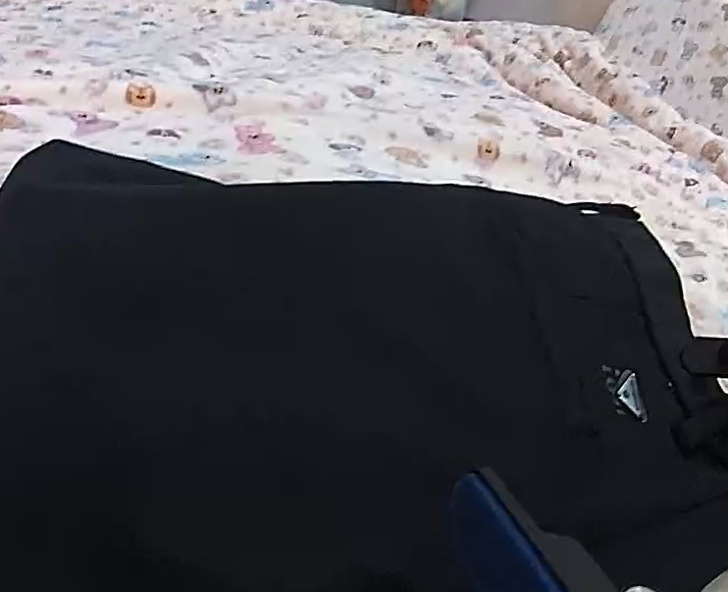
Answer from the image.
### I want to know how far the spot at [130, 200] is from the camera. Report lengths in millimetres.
About 206 millimetres from the camera.

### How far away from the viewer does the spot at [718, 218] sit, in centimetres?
59.7 centimetres.

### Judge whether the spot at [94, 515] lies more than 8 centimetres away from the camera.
Yes

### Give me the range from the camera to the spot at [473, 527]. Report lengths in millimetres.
Roughly 108 millimetres.

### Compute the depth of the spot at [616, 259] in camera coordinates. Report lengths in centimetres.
Around 26.2 centimetres.

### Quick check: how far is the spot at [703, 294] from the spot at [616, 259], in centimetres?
Somewhere around 22.6 centimetres.

